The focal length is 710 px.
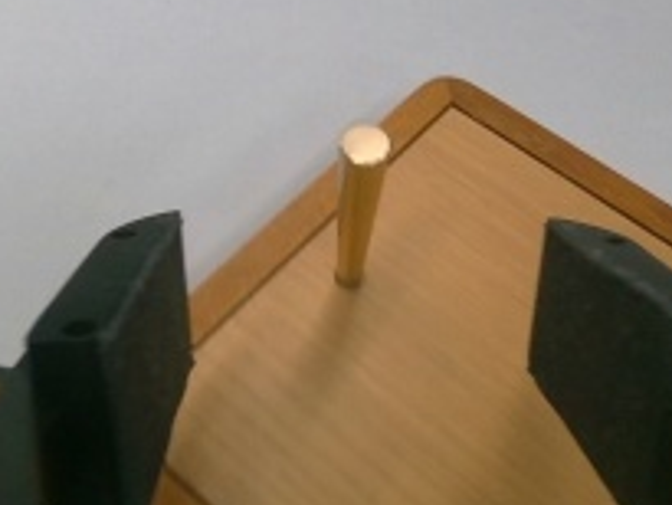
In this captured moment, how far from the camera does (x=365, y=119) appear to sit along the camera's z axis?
19.3 centimetres

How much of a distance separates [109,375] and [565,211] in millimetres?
113

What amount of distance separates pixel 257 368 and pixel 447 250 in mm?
47

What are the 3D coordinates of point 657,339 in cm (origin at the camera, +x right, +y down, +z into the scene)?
(3.6, 1.0, 8.1)

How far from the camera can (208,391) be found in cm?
13.1

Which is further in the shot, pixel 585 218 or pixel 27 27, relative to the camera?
pixel 27 27

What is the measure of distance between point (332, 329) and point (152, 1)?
125mm

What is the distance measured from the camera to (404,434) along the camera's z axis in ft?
0.425

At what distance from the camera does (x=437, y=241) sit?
15.1cm

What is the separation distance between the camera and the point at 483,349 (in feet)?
0.458

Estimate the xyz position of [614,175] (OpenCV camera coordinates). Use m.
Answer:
(0.063, -0.017, 0.164)

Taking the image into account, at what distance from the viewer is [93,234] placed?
166 mm

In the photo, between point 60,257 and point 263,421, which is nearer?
point 263,421

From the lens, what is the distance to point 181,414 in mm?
127

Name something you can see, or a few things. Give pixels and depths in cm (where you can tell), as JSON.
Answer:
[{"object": "board", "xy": [473, 437], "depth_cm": 13.0}, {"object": "small wooden peg", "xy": [365, 208]}]

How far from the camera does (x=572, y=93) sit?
20.5 centimetres

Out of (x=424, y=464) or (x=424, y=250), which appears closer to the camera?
(x=424, y=464)
